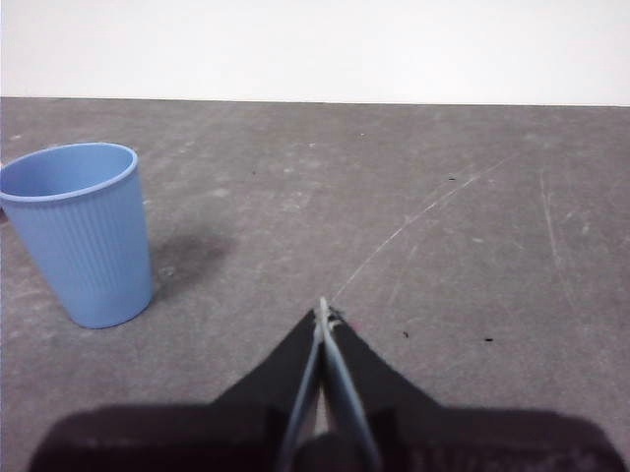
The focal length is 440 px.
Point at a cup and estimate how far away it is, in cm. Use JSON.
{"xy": [82, 233], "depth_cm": 25.5}
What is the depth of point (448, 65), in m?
0.669
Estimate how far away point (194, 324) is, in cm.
30.5
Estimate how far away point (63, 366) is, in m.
0.276
